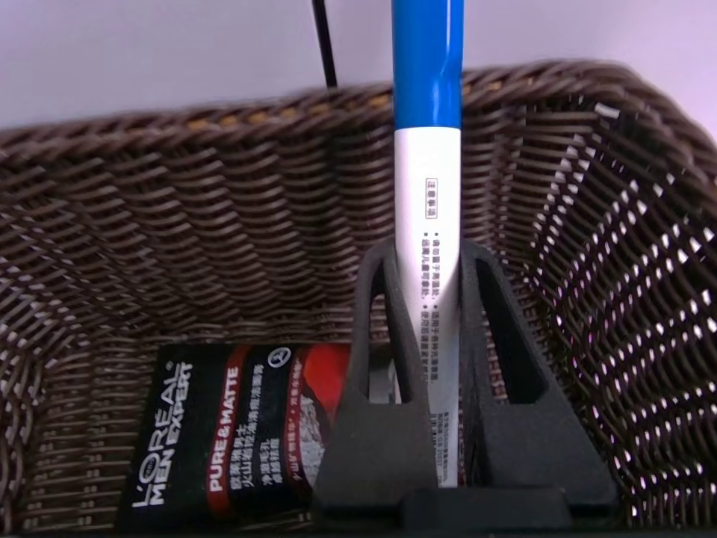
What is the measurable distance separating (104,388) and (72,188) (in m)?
0.09

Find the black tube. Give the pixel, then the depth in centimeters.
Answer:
(227, 427), 17.6 centimeters

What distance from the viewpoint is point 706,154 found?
140 mm

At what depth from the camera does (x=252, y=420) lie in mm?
172

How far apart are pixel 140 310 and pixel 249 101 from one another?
0.11 m

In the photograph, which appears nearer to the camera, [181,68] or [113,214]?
[181,68]

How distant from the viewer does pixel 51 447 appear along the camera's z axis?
0.20 meters

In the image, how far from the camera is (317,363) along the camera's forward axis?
0.564 ft

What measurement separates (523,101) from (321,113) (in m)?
0.07

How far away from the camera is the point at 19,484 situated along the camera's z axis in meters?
0.20

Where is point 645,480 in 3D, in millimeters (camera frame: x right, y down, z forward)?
(103, 75, 165)

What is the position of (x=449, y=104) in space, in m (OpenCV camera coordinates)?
(0.020, -0.036, 0.105)

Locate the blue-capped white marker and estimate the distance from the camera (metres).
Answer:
[427,202], 0.109 metres

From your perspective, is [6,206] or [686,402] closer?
[686,402]

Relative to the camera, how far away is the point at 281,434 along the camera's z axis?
164 millimetres

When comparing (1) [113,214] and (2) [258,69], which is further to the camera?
(1) [113,214]

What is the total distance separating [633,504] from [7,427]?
0.800 feet

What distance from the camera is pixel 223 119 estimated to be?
0.17 m

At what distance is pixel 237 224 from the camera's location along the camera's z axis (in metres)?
0.20
